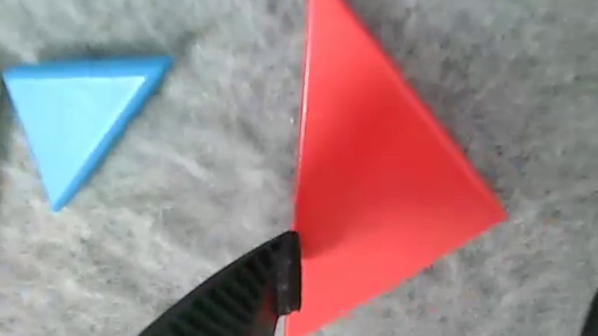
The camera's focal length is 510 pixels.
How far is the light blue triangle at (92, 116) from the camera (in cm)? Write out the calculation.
Real size ≈ 2.9 cm
Edge pixels: (27, 141), (151, 95)
Size in pixels = √((151 - 27)² + (141 - 95)²) = 132 px
Distance = focal length · real size / size in pixels = 510 · 2.9 / 132 = 11.2 cm
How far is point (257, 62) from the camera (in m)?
0.112
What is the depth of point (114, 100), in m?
0.107
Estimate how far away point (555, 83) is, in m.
0.113
